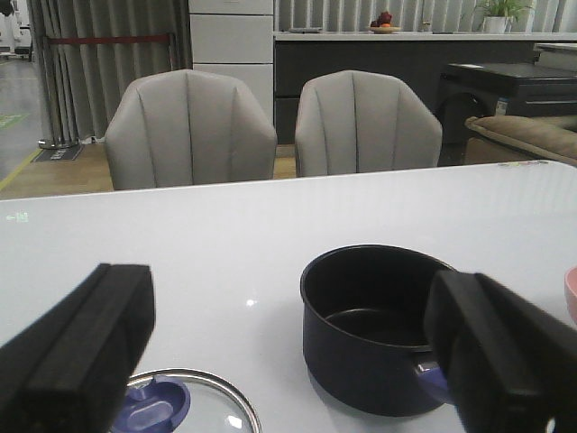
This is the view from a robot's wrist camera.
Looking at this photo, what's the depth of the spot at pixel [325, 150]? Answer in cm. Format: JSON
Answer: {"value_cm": 139.3}
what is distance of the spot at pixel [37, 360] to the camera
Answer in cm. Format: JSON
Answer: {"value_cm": 7.3}
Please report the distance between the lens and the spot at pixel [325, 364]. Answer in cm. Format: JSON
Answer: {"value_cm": 40.3}
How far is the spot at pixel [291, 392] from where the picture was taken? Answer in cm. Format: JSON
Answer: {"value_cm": 42.0}
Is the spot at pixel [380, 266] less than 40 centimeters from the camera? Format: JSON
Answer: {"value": false}
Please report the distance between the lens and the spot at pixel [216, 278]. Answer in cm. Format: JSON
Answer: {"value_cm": 59.8}
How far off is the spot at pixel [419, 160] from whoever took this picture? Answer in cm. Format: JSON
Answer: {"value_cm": 142.3}
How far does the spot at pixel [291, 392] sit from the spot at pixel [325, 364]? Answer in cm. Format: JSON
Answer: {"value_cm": 4.8}
